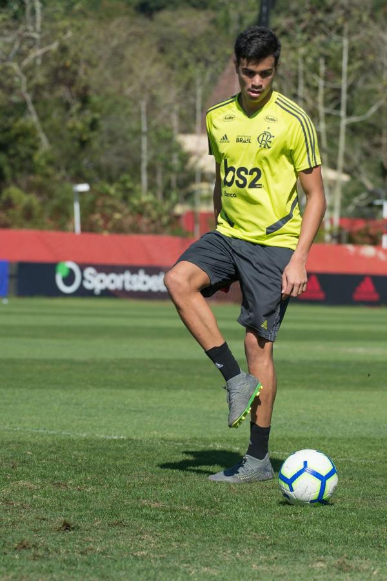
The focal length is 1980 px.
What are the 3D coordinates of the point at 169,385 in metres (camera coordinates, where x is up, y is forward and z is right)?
(-0.97, 20.27, -0.24)

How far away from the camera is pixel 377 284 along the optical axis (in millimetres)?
60781

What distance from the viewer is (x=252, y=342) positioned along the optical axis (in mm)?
10797

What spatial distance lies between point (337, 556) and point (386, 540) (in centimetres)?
59

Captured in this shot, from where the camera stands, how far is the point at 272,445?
13.3 metres

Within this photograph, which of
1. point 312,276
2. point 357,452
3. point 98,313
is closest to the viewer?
point 357,452

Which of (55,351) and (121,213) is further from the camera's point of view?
(121,213)

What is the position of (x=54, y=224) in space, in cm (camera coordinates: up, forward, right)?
(241, 7206, -505)

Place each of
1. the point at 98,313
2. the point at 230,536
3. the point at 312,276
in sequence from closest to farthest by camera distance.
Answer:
1. the point at 230,536
2. the point at 98,313
3. the point at 312,276

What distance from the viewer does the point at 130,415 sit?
15.7m

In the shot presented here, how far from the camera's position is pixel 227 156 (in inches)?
427

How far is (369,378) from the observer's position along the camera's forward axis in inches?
886

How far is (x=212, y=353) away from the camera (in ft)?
34.9

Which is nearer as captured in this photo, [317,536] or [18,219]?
[317,536]

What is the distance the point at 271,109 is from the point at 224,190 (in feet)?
1.93

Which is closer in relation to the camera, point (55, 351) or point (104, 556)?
point (104, 556)

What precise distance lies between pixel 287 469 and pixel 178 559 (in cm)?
239

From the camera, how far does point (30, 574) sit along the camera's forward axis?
686 cm

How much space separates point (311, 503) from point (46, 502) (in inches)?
51.1

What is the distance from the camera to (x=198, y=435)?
553 inches

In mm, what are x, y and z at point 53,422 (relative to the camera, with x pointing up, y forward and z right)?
(-976, 14656, -1036)

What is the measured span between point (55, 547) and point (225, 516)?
4.48 feet

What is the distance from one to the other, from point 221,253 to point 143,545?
329 cm
